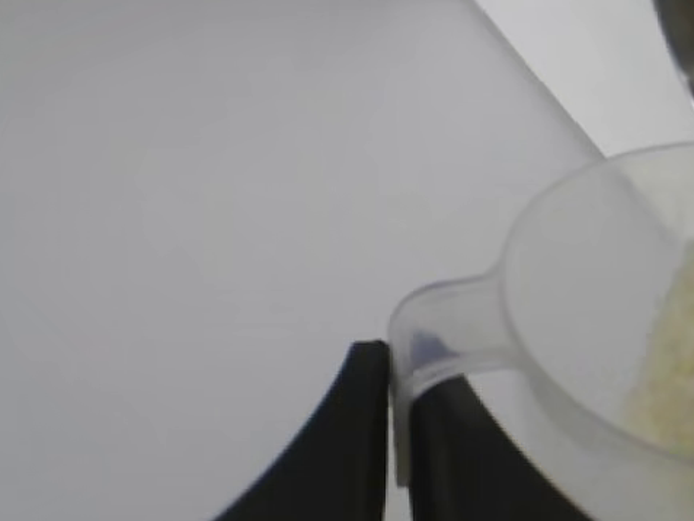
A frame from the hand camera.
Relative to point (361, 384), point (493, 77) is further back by 20.8 in.
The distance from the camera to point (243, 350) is 20.4 in.
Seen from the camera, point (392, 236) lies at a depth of 21.8 in.
